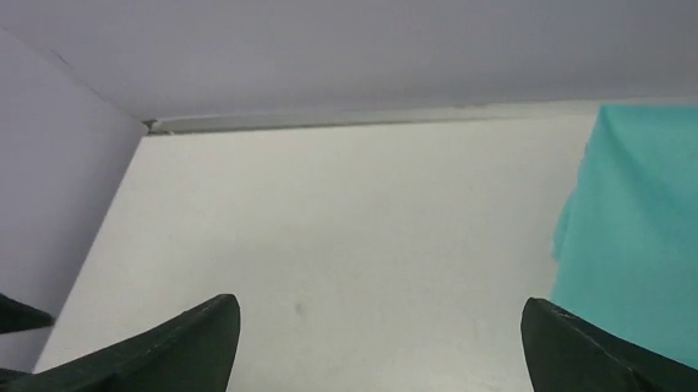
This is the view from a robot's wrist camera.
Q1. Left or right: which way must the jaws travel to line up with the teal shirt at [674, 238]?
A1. That's right.

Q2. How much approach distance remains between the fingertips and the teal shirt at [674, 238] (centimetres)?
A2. The teal shirt at [674, 238] is 14.6 centimetres ahead.

